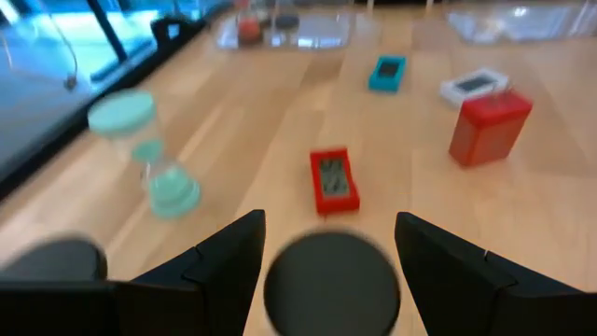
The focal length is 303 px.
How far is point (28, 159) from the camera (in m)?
0.317
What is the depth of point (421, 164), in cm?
27.3
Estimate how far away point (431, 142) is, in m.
0.292
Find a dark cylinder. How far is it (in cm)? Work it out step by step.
Position in the image: (332, 289)
Opposite edges: (264, 282), (398, 282)
Apparent span = 398 - 264 = 134 px
Real span ≈ 4.1 cm
Distance from the camera = focal length * real span / apparent span = 303 * 4.1 / 134 = 9.3 cm
